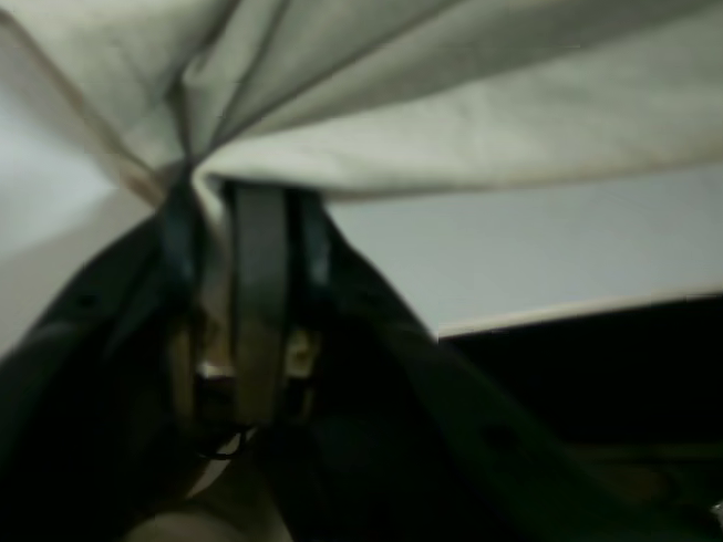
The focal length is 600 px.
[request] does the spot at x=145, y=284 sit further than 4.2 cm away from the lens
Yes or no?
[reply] yes
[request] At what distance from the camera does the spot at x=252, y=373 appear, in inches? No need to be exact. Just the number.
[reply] 4
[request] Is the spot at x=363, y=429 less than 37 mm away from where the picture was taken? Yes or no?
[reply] no
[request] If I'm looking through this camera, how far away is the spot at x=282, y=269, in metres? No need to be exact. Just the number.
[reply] 0.09
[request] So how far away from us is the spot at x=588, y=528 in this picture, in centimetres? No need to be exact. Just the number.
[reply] 6
